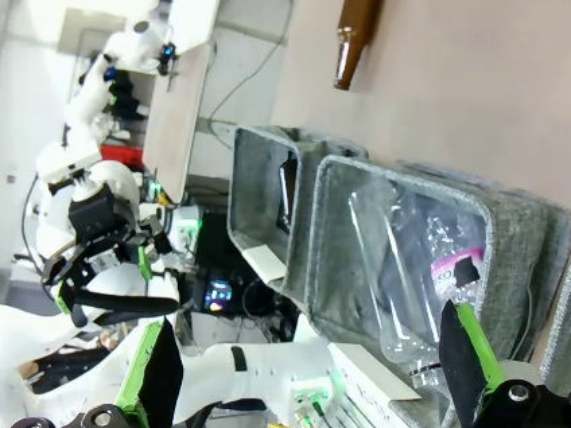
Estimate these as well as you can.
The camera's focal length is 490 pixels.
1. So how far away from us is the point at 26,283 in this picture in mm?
5224
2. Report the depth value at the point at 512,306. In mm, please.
361
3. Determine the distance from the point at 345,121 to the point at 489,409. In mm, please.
671
